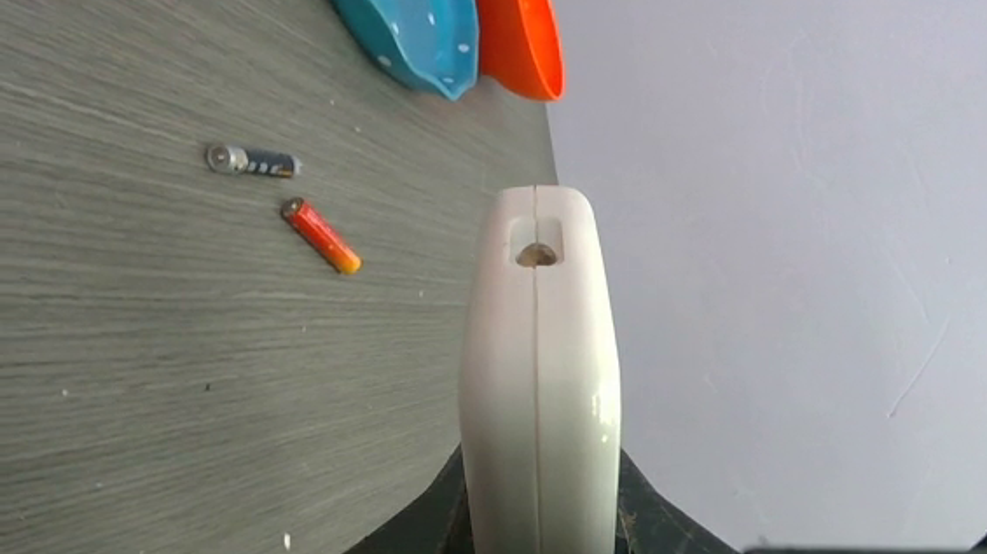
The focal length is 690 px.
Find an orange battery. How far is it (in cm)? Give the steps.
Pixel: (297, 210)
Edge pixels: (287, 201), (355, 269)
Apparent span = √((355 - 287)² + (269 - 201)²) = 96 px
Actual span ≈ 4.1 cm
Distance = focal length · actual span / apparent span = 690 · 4.1 / 96 = 29.5 cm
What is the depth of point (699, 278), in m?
0.740
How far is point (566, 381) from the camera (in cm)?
6.9
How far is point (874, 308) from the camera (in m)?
0.700
